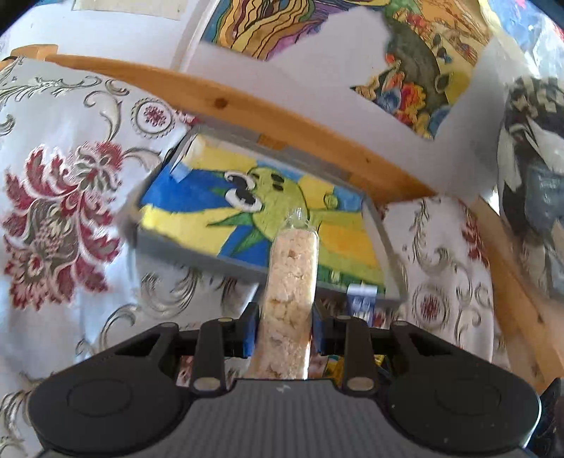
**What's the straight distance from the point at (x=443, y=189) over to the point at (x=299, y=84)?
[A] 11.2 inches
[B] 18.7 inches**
B

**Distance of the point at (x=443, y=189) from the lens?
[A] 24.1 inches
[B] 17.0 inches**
A

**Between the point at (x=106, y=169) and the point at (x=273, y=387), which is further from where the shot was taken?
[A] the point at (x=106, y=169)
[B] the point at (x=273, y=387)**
A

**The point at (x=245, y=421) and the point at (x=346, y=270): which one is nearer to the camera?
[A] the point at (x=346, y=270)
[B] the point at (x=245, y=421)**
B

